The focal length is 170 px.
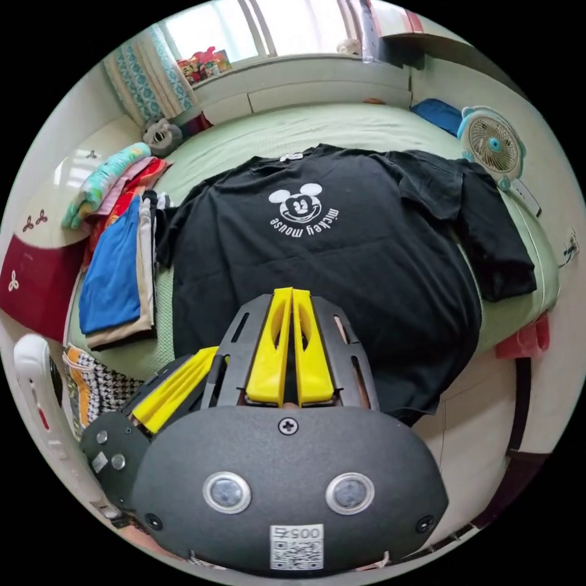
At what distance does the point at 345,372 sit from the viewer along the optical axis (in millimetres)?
66

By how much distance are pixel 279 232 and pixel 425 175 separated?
326 mm

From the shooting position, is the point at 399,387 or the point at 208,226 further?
the point at 208,226

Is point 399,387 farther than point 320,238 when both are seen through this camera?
No

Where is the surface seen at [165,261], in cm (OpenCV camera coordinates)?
(-27.1, -7.3, 29.2)

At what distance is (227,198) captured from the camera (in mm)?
340

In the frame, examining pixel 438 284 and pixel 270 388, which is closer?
pixel 270 388

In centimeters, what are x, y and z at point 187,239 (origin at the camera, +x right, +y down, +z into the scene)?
(-22.5, -11.9, 30.4)

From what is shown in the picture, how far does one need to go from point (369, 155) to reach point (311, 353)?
49.3 centimetres

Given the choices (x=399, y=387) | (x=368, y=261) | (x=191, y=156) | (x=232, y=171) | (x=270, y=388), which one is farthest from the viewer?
(x=191, y=156)

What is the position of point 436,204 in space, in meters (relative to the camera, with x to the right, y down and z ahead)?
(0.260, -0.169, 0.221)

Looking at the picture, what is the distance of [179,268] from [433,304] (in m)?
0.436

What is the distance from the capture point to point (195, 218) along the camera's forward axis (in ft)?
1.066

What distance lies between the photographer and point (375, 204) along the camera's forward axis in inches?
10.38

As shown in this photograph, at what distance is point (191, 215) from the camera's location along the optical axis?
0.327m

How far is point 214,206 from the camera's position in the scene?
33.1 cm

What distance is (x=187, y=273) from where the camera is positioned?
0.930 ft

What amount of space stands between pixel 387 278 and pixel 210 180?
0.492 meters

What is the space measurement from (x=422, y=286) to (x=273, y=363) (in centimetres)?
23.3

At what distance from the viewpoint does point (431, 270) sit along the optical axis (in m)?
0.204

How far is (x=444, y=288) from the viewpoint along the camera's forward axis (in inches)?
7.54

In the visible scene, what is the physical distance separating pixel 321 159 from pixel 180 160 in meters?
0.824

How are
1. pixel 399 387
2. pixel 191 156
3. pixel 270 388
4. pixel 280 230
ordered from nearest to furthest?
1. pixel 270 388
2. pixel 399 387
3. pixel 280 230
4. pixel 191 156
